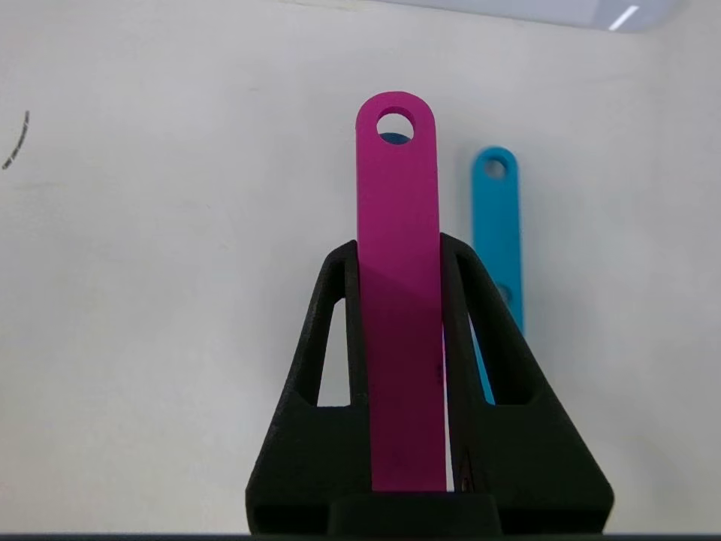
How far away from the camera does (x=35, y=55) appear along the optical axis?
211mm

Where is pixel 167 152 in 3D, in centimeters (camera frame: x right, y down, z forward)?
(-8.0, -4.8, 20.1)

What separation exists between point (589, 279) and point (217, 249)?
0.146 metres

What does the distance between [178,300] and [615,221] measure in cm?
17.5

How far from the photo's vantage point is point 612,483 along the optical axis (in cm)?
17.5

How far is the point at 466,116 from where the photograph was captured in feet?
0.662

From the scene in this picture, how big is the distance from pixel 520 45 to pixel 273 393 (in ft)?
0.573

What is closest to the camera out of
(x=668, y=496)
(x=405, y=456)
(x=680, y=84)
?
(x=405, y=456)

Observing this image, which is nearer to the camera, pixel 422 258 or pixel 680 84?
pixel 422 258

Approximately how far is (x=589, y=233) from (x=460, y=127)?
6.7cm

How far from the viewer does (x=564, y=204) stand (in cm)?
19.4

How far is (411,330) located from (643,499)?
12.6 centimetres

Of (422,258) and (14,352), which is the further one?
(14,352)

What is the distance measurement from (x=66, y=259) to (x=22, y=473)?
0.082m

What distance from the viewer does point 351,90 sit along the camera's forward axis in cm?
20.5

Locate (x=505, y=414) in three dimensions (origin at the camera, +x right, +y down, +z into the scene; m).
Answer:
(0.024, 0.024, 0.082)

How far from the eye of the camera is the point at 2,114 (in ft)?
0.676

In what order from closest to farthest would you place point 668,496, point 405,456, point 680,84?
point 405,456 < point 668,496 < point 680,84

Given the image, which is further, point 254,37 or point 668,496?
point 254,37

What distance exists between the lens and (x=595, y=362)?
0.183 meters

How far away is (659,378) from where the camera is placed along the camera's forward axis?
0.595ft

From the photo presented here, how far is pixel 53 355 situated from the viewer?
18.7 cm

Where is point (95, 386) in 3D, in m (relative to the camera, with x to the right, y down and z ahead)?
(-0.101, 0.044, 0.185)
